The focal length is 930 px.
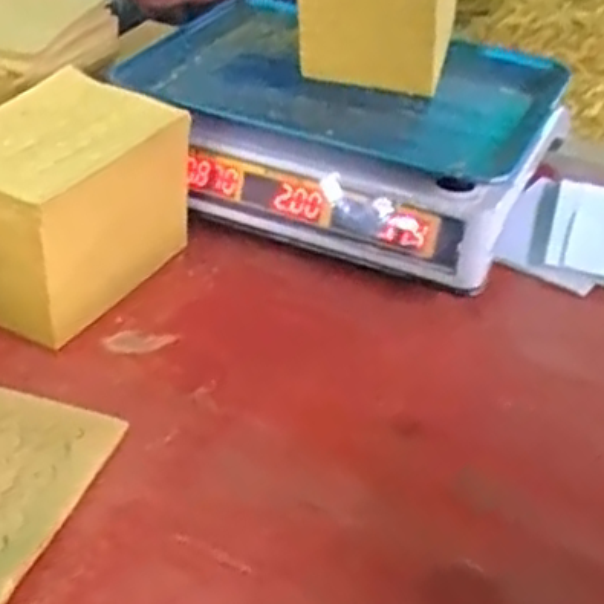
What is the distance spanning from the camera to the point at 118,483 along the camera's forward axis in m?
0.55

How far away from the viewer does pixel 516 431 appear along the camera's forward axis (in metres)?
0.61

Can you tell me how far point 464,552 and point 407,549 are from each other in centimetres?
3.2

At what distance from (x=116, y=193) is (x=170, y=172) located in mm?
59

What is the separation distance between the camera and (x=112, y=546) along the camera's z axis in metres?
0.51

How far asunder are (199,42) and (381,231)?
0.904 ft

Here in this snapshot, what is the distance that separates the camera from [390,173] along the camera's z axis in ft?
2.25

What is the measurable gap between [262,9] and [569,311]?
41.4cm

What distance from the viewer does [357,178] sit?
0.70 meters

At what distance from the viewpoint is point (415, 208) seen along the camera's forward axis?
27.04 inches

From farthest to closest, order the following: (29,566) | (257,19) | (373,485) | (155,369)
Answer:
(257,19) → (155,369) → (373,485) → (29,566)

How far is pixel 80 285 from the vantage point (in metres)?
0.64

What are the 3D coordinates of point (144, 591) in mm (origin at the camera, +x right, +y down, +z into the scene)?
(-85, 155, 494)

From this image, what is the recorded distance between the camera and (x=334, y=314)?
0.68 metres

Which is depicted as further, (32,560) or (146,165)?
(146,165)

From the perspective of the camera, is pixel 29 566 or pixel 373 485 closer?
pixel 29 566

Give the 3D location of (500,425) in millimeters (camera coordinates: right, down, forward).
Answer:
(133, 83, 614)

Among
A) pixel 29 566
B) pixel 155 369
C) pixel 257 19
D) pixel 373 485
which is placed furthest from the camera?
pixel 257 19

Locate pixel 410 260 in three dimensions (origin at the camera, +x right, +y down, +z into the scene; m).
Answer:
(0.082, -0.031, 0.702)

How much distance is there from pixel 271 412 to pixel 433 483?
11.4 centimetres

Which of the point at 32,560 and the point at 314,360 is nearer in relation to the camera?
the point at 32,560

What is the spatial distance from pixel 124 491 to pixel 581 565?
266 mm

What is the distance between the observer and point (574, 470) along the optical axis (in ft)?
1.94
